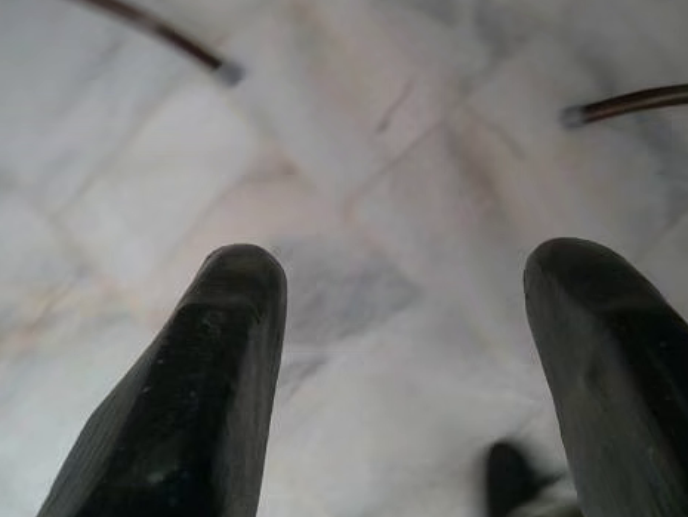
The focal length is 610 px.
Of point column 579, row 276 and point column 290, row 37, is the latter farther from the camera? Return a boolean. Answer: True
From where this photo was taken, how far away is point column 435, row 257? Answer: 67.5 cm
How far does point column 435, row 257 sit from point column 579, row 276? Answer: 59.2 cm
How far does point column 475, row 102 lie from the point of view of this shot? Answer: 74.5 cm
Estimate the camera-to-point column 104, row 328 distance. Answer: 69.7 cm
